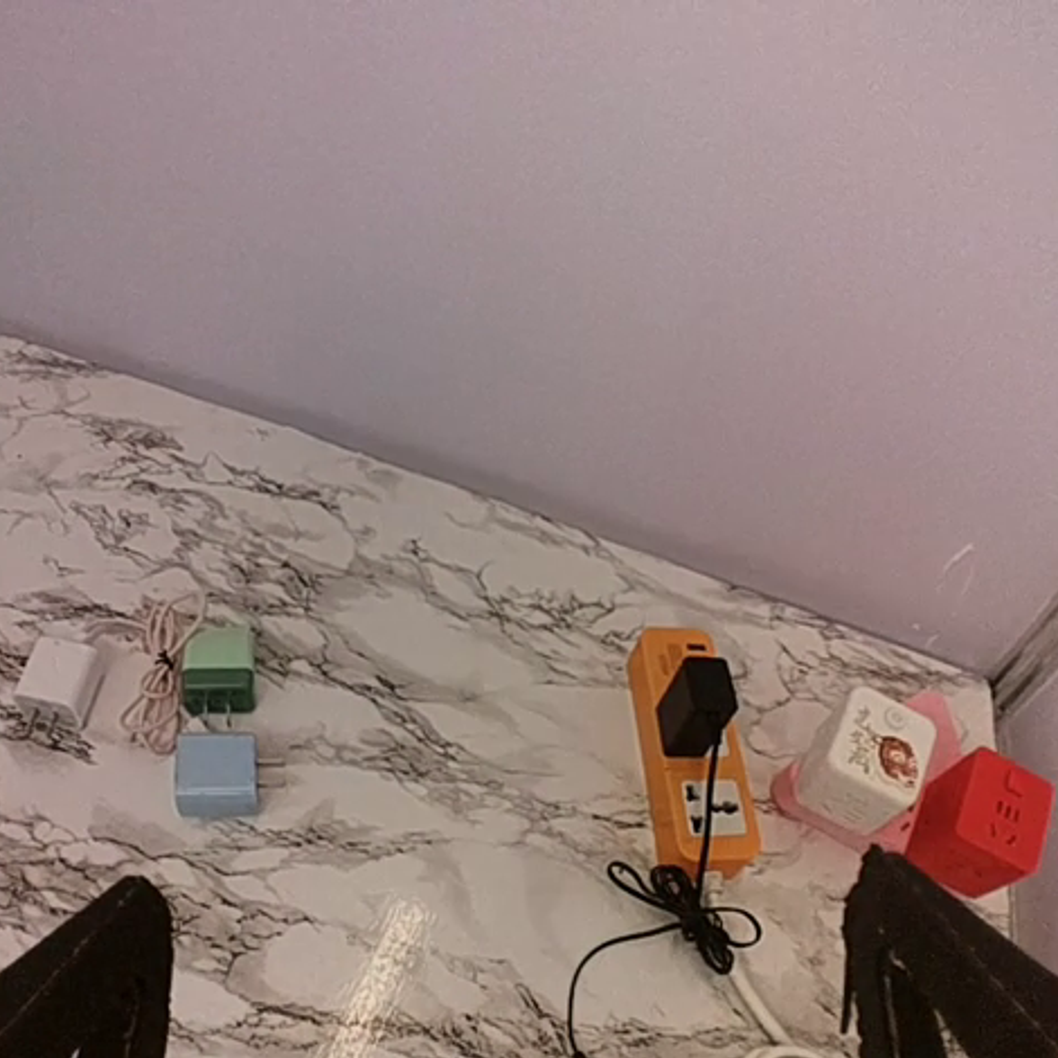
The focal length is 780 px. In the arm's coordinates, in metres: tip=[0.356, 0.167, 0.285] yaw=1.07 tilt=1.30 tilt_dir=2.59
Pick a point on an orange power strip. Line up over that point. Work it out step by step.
Orange power strip: pixel (674, 777)
Where the gripper would land: below the image
Offset right in the image ≈ 0.139 m
Offset up in the image ≈ 0.174 m
Image right, in the arm's axes = (cos(yaw), sin(yaw)) = (cos(1.07), sin(1.07)) = (0.480, 0.877)
Image up, in the arm's axes = (-sin(yaw), cos(yaw)) = (-0.877, 0.480)
Move = offset right * image right + offset up * image up = 0.139 * (0.480, 0.877) + 0.174 * (-0.877, 0.480) = (-0.086, 0.205) m
New position = tip + move = (0.356, 0.167) + (-0.086, 0.205) = (0.270, 0.372) m
Length of the move = sqrt((-0.086)^2 + 0.205^2) = 0.222 m
Already lined up (within 0.02 m)? 0.222 >= 0.02, so no
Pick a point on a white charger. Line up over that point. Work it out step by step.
White charger: pixel (64, 674)
Where the gripper would land: below the image
Offset right in the image ≈ -0.202 m
Offset up in the image ≈ 0.202 m
Image right, in the arm's axes = (cos(yaw), sin(yaw)) = (cos(1.07), sin(1.07)) = (0.480, 0.877)
Image up, in the arm's axes = (-sin(yaw), cos(yaw)) = (-0.877, 0.480)
Move = offset right * image right + offset up * image up = -0.202 * (0.480, 0.877) + 0.202 * (-0.877, 0.480) = (-0.274, -0.080) m
New position = tip + move = (0.356, 0.167) + (-0.274, -0.080) = (0.082, 0.087) m
Length of the move = sqrt((-0.274)^2 + (-0.080)^2) = 0.285 m
Already lined up (within 0.02 m)? 0.285 >= 0.02, so no
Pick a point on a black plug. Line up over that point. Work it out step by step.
Black plug: pixel (698, 703)
Where the gripper would land: below the image
Offset right in the image ≈ 0.140 m
Offset up in the image ≈ 0.193 m
Image right, in the arm's axes = (cos(yaw), sin(yaw)) = (cos(1.07), sin(1.07)) = (0.480, 0.877)
Image up, in the arm's axes = (-sin(yaw), cos(yaw)) = (-0.877, 0.480)
Move = offset right * image right + offset up * image up = 0.140 * (0.480, 0.877) + 0.193 * (-0.877, 0.480) = (-0.102, 0.215) m
New position = tip + move = (0.356, 0.167) + (-0.102, 0.215) = (0.254, 0.382) m
Length of the move = sqrt((-0.102)^2 + 0.215^2) = 0.238 m
Already lined up (within 0.02 m)? 0.238 >= 0.02, so no
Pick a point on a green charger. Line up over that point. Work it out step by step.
Green charger: pixel (219, 662)
Where the gripper would land: below the image
Offset right in the image ≈ -0.114 m
Offset up in the image ≈ 0.225 m
Image right, in the arm's axes = (cos(yaw), sin(yaw)) = (cos(1.07), sin(1.07)) = (0.480, 0.877)
Image up, in the arm's axes = (-sin(yaw), cos(yaw)) = (-0.877, 0.480)
Move = offset right * image right + offset up * image up = -0.114 * (0.480, 0.877) + 0.225 * (-0.877, 0.480) = (-0.252, 0.008) m
New position = tip + move = (0.356, 0.167) + (-0.252, 0.008) = (0.104, 0.175) m
Length of the move = sqrt((-0.252)^2 + 0.008^2) = 0.252 m
Already lined up (within 0.02 m)? 0.252 >= 0.02, so no
